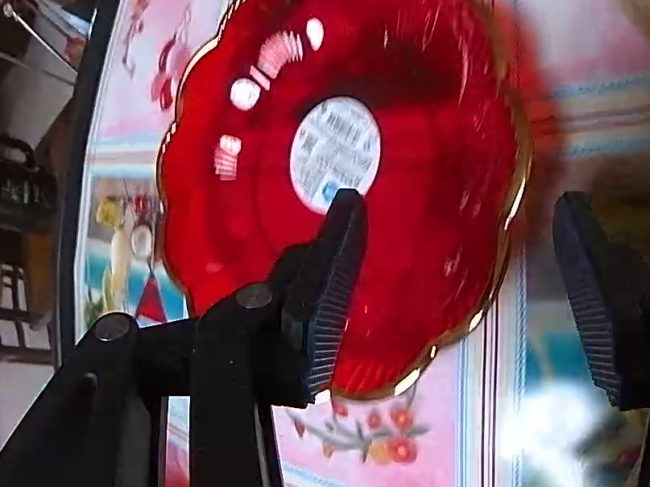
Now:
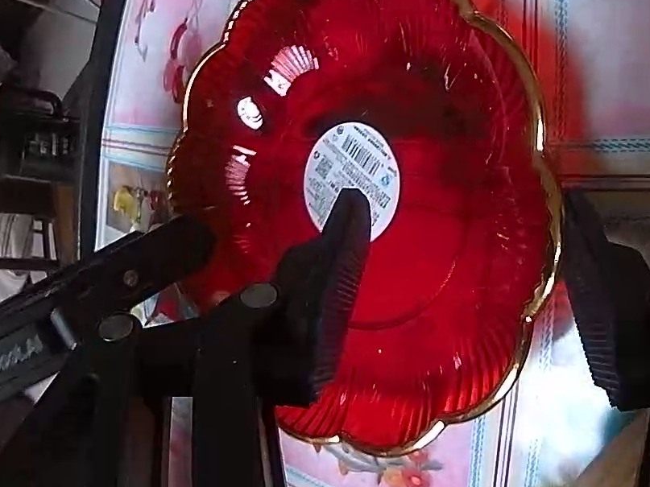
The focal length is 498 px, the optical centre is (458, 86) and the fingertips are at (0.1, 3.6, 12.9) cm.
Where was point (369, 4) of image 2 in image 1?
out of view
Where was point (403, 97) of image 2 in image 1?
[381, 72]
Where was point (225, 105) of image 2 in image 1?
[215, 98]
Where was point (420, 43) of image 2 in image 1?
[395, 23]
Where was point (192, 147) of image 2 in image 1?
[182, 141]
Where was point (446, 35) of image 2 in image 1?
[420, 13]
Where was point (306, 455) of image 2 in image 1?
[291, 443]
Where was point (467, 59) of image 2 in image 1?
[439, 32]
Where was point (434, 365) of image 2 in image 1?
[415, 310]
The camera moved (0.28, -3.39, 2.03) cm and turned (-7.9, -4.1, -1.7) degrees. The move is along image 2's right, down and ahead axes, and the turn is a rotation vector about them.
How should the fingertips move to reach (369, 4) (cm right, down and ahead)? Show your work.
Match in image 1: out of view, so can't triangulate
Depth: about 15.7 cm
Right of the camera = (x - centre x) * depth / focal length = (369 - 458) * 15.7 / 498 = -2.8 cm
Down from the camera = (y - centre y) * depth / focal length = (4 - 86) * 15.7 / 498 = -2.6 cm
Offset = (right, down, depth) - fingertips = (-2.8, -2.6, 15.7) - (0.1, 3.6, 12.9) = (-2.9, -6.2, 2.8) cm
Between the fingers? no
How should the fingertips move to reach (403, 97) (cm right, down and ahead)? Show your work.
Match in image 1: (381, 72)
Lens distortion: small
Corrected for the turn = (381, 72) rotated by (7.9, 4.1, 1.7) degrees = (418, 1)
Disparity in y = 1 - 97 = -96 px
Pixels from centre = 1 - 86 = -85 px
Depth = (focal length * move down - pixels from centre * move ahead) / disparity = (498 * (-3.39) - (-85) * 2.03) / (-96) = (-1688.22 - (-172.55)) / (-96) = -1515.67 / (-96) = 15.8 cm
Right of the camera = (x - centre x) * depth / focal length = (403 - 458) * 15.8 / 498 = -1.7 cm
Down from the camera = (y - centre y) * depth / focal length = (97 - 86) * 15.8 / 498 = 0.3 cm
Offset = (right, down, depth) - fingertips = (-1.7, 0.3, 15.8) - (0.1, 3.6, 12.9) = (-1.8, -3.3, 2.9) cm
Between the fingers? no
